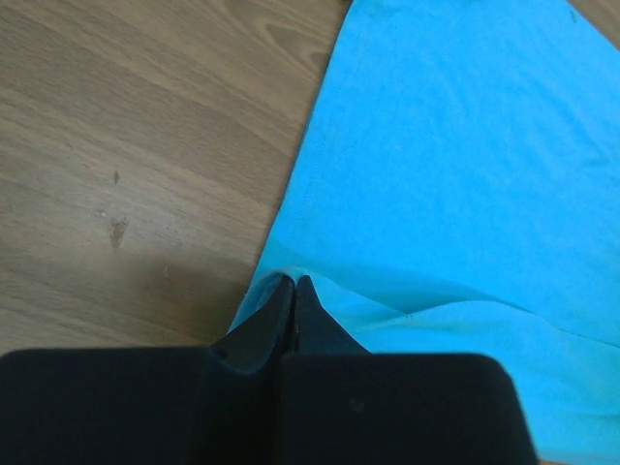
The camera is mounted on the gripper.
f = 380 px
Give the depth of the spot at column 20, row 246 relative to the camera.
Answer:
152mm
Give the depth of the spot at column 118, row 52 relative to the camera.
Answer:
171mm
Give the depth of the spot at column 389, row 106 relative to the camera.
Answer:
226mm
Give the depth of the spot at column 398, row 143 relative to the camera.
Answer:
226mm
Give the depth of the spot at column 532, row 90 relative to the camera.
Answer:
276mm
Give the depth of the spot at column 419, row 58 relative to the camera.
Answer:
237mm
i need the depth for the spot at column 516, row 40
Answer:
273mm
